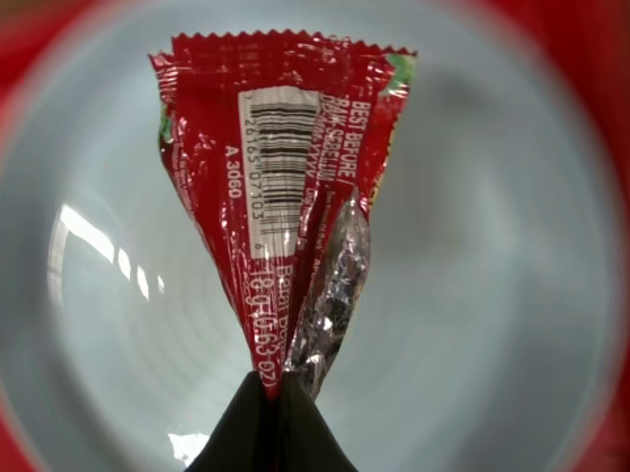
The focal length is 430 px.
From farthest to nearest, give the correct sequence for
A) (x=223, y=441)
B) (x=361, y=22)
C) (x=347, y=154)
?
(x=361, y=22) → (x=347, y=154) → (x=223, y=441)

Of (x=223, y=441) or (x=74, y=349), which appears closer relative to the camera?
(x=223, y=441)

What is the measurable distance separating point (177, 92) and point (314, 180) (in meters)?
0.030

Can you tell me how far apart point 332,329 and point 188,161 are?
4.4cm

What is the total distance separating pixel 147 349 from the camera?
0.138m

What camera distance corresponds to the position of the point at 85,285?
5.33 inches

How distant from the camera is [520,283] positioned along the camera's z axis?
138 millimetres

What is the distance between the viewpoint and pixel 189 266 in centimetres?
13.6

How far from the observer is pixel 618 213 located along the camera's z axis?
0.432 ft

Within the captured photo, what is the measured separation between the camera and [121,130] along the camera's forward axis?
5.24 inches

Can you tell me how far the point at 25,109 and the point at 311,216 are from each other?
0.114 meters

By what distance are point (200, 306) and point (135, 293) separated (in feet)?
0.073

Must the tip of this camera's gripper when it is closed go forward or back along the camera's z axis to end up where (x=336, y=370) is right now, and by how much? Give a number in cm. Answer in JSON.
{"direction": "forward", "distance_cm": 4.4}

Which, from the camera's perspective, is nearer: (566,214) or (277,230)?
(277,230)

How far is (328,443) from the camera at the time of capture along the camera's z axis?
0.063 metres

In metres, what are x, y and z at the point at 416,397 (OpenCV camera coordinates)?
(0.032, 0.051, 0.138)

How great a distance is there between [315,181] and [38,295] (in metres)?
0.111

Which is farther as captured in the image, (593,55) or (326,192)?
(593,55)

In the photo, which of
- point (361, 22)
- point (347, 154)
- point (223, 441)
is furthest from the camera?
point (361, 22)

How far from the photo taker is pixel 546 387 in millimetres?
141

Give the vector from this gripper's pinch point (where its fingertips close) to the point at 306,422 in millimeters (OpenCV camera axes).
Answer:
(9, -5, -26)

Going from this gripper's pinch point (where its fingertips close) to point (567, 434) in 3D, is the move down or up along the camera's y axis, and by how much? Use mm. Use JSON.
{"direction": "down", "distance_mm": 28}

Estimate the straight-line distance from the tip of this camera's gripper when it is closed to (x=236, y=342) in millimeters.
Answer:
47

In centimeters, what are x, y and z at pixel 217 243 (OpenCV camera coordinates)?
(-1.9, 0.1, 8.0)

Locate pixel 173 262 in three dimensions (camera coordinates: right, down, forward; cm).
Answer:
(-4.7, 0.9, 13.6)

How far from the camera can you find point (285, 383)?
0.265 feet

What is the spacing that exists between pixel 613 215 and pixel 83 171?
0.161m
